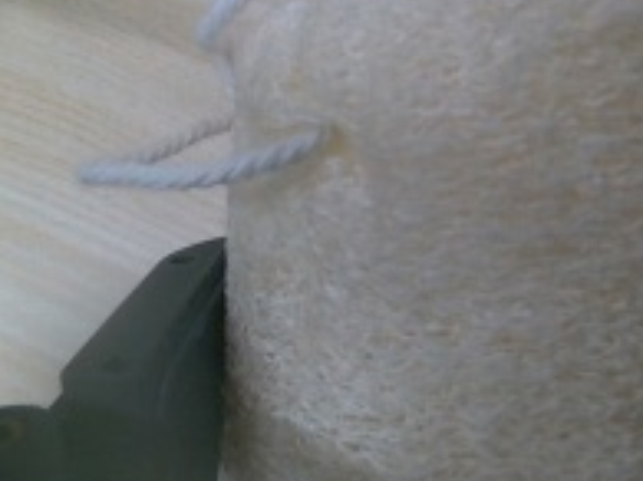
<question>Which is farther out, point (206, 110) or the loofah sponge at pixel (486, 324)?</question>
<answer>point (206, 110)</answer>
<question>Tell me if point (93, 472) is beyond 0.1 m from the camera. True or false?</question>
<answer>false</answer>
